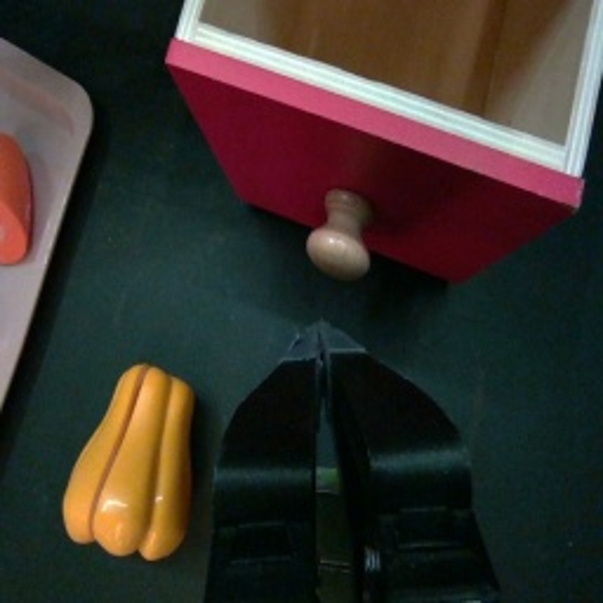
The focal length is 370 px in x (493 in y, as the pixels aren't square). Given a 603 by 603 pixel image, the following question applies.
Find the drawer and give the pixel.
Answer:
(448, 187)

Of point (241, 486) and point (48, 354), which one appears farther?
point (48, 354)

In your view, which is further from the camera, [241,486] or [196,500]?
[196,500]

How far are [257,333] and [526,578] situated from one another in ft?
0.523

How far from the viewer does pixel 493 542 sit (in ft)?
0.586

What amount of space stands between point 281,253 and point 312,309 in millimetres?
29

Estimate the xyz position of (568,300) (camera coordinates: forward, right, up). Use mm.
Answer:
(190, 138, 0)

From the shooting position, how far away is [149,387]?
0.172 meters

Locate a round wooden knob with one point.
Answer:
(342, 239)

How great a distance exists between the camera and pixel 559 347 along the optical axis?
0.187 metres

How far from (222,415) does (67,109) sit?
0.159m

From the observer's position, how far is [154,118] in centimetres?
22.0

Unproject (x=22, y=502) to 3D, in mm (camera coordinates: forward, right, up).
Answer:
(197, -152, -82)

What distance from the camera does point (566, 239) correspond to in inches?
7.64

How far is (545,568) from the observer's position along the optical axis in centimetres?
17.6

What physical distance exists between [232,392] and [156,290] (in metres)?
0.061

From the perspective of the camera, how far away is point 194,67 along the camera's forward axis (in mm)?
115

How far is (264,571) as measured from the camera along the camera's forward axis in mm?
66
